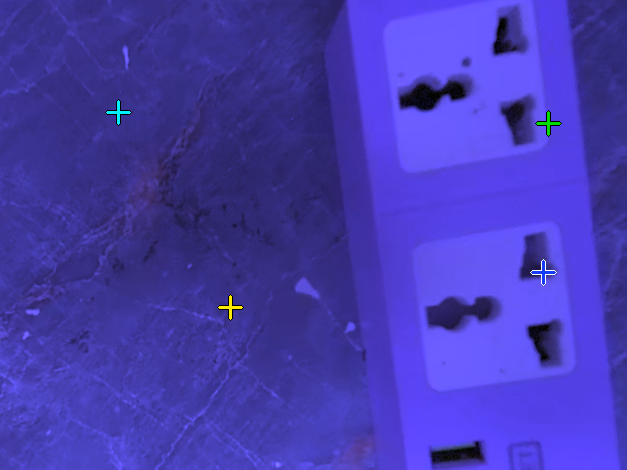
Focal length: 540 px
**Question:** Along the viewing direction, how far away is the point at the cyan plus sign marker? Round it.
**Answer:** 16 cm

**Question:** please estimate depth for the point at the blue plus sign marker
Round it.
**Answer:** 14 cm

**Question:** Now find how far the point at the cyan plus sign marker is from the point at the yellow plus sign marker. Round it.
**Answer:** 7 cm

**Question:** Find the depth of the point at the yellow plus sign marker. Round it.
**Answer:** 16 cm

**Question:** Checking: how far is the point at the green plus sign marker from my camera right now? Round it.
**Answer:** 14 cm

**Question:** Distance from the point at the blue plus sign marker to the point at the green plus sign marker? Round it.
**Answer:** 3 cm

